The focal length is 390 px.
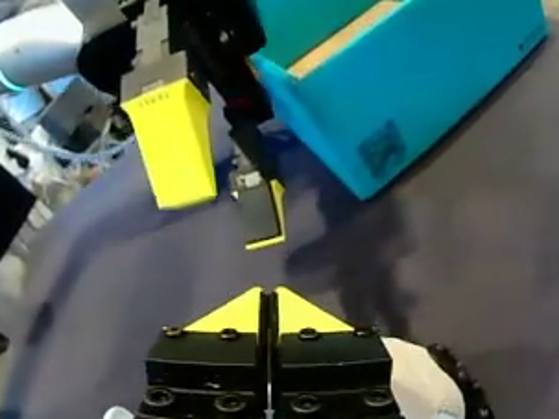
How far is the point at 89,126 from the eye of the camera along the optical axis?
8.062 ft

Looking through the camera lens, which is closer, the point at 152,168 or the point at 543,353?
the point at 152,168

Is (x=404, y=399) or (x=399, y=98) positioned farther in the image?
(x=399, y=98)

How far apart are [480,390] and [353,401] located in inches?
7.25

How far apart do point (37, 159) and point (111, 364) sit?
13.520 feet

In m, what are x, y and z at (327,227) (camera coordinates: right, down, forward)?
(0.046, 0.018, 0.370)

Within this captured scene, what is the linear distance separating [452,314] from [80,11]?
1.255 ft

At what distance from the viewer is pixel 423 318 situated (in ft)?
0.85

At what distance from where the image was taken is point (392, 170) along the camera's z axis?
1.145 ft

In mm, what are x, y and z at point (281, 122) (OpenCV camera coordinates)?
(3, -122, 541)

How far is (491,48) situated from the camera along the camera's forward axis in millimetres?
317

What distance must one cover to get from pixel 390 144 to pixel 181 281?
0.27m

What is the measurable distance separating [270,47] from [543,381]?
59.8 cm

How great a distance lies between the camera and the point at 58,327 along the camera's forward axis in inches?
20.44

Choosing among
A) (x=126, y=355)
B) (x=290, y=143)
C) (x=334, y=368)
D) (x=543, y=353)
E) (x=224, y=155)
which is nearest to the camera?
(x=334, y=368)

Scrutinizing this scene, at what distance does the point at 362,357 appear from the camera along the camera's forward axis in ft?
0.26

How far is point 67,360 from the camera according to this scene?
0.45m

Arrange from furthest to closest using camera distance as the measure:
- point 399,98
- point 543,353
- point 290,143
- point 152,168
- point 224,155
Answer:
point 224,155 > point 290,143 > point 399,98 > point 543,353 > point 152,168

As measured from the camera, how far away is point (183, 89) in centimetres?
11.6

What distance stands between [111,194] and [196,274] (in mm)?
401

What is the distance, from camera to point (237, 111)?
0.24 meters

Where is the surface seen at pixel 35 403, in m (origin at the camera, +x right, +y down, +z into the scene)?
(-0.334, 0.290, 0.421)

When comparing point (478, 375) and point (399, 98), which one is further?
point (399, 98)
